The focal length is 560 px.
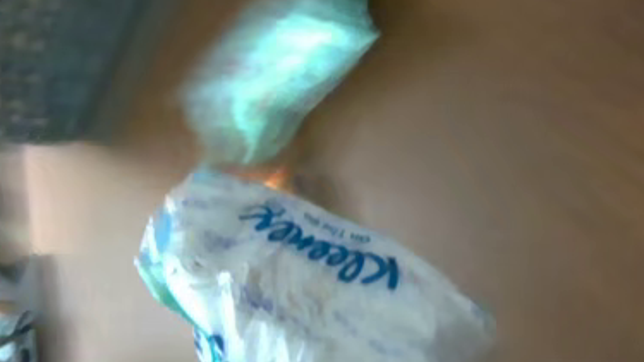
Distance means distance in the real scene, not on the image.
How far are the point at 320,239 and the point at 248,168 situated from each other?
1.002ft

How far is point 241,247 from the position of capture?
0.288 ft

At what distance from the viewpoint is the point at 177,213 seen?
0.325ft

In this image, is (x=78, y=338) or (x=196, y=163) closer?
(x=196, y=163)

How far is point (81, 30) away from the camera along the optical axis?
1.699ft

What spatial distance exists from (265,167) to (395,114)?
11.2 cm

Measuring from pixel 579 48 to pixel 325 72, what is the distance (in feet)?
0.419

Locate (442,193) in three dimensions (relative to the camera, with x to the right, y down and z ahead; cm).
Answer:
(5.6, 0.6, 25.8)

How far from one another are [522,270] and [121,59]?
46.6 centimetres

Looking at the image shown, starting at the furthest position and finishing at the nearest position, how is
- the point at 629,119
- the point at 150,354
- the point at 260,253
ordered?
the point at 150,354, the point at 629,119, the point at 260,253

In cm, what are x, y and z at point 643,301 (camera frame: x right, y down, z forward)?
(10.8, 4.1, 18.4)

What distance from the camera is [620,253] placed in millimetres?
193

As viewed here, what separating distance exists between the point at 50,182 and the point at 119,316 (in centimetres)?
32.3

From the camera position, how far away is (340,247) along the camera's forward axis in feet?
0.271

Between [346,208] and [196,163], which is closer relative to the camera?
[346,208]

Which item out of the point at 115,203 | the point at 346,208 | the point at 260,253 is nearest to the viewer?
the point at 260,253

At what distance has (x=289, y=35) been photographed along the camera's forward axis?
305 millimetres

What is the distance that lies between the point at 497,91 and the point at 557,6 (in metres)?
0.042

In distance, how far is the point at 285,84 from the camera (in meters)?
0.314

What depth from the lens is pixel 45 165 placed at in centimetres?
77.9

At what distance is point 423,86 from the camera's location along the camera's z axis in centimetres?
28.0

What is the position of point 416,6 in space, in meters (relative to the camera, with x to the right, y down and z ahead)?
(0.049, -0.091, 0.295)

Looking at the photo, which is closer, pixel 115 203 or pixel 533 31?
pixel 533 31
